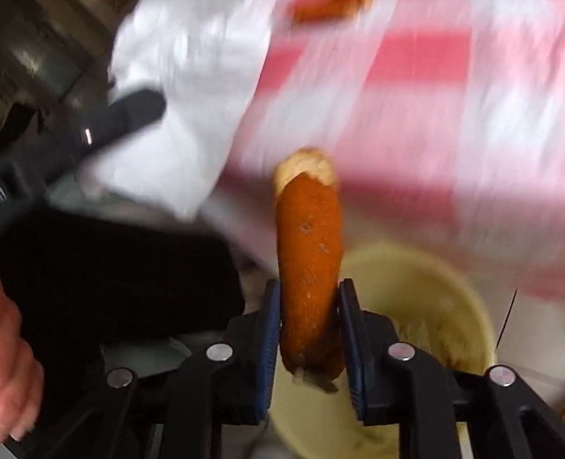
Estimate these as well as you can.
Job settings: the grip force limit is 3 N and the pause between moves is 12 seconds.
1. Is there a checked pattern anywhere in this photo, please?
Yes, there is a checked pattern in the photo.
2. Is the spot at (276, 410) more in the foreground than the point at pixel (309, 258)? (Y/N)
N
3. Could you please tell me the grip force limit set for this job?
The grip force limit is 3 N.
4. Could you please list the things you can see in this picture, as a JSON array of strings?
["black gripper fingers", "long orange object", "red-and-white checked cloth", "pale yellow round container", "white crumpled sheet", "blurry black bar", "part of a hand", "dark fabric"]
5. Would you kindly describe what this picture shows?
A black gripper holds a long orange item above a pale yellow round container, beside a surface covered with a red-and-white checked cloth.
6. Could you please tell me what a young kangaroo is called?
A young kangaroo is called a joey.
